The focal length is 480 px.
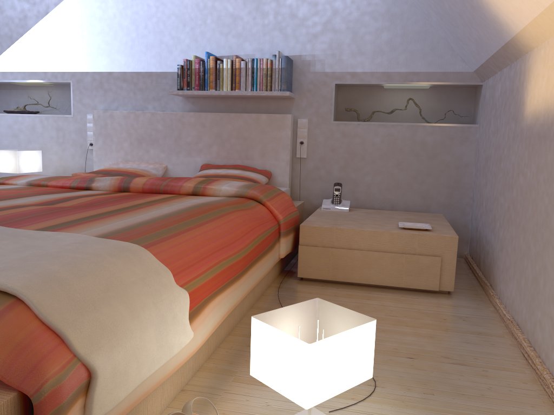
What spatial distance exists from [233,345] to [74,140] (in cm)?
290

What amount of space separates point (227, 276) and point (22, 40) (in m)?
3.48

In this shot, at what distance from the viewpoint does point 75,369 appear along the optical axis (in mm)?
905

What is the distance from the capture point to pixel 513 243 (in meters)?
2.22

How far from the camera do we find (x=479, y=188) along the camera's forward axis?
316 centimetres

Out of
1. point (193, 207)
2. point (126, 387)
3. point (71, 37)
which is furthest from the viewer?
point (71, 37)

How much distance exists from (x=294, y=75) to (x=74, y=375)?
3014mm

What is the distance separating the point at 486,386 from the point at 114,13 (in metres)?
3.68

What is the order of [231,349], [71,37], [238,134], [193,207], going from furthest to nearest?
[71,37] > [238,134] > [193,207] > [231,349]

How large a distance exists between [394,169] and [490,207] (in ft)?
2.84

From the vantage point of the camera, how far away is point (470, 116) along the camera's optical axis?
3.61 m

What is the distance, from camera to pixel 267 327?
49.2 inches

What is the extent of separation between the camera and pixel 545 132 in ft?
6.14

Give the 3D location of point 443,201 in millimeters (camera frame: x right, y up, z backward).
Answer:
(1198, 45, -3442)

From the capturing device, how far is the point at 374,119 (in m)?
3.77

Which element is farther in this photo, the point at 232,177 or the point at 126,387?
the point at 232,177

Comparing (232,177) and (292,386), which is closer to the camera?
(292,386)

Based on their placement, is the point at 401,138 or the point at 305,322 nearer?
the point at 305,322

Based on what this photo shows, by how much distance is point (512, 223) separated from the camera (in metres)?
2.27

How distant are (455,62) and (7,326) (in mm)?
3215

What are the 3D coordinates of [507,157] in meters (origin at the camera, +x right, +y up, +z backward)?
(1.18, 0.26, -2.46)

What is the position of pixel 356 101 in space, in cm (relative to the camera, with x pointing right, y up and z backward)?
(63, 83, -379)

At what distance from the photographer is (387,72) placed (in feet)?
11.2
